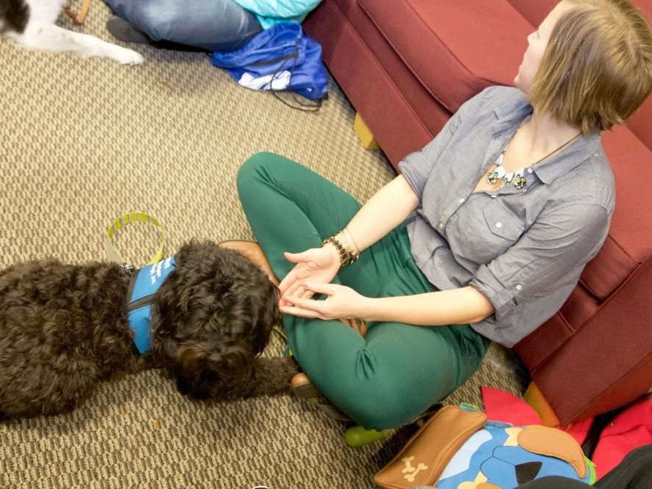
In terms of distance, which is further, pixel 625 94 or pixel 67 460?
pixel 67 460

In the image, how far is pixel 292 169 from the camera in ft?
4.80

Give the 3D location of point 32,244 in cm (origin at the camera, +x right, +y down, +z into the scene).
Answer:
(-89, 0, 149)

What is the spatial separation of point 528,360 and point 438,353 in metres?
0.48

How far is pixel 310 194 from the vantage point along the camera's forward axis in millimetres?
1443

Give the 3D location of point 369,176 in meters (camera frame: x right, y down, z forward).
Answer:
(0.18, -0.28, 2.04)

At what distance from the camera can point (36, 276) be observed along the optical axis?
1152 mm

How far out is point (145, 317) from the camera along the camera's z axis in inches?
46.1

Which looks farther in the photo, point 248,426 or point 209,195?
point 209,195

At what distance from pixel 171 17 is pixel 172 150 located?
52 centimetres

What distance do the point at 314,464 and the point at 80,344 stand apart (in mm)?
700

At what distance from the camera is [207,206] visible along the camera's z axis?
173 centimetres

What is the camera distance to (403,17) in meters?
1.74

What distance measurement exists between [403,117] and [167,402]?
1.27 metres

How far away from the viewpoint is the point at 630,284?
1272 millimetres

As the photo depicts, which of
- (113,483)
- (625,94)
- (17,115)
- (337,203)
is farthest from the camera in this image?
(17,115)

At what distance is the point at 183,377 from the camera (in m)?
1.17

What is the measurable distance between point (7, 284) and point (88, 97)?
1017mm

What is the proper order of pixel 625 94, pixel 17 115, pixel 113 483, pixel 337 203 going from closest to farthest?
pixel 625 94 → pixel 113 483 → pixel 337 203 → pixel 17 115

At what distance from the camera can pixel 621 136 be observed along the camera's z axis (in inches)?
63.8

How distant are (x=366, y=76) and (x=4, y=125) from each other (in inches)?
52.8

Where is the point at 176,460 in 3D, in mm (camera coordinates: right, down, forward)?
(-391, 565, 1285)

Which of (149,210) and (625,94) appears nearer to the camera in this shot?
(625,94)
